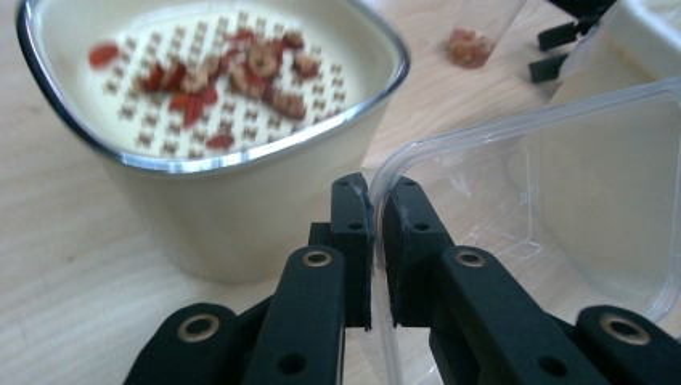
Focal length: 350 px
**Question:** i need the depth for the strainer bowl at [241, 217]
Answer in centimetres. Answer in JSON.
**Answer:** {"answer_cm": 15.1}

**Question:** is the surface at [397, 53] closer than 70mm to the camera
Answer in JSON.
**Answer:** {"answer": false}

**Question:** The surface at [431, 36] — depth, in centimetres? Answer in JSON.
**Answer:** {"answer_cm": 42.4}

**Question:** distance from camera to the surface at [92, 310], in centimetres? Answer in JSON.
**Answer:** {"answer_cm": 19.8}

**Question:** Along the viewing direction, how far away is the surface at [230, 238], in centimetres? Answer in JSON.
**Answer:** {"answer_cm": 16.6}

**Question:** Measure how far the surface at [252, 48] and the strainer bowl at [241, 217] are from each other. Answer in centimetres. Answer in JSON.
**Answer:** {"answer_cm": 9.2}

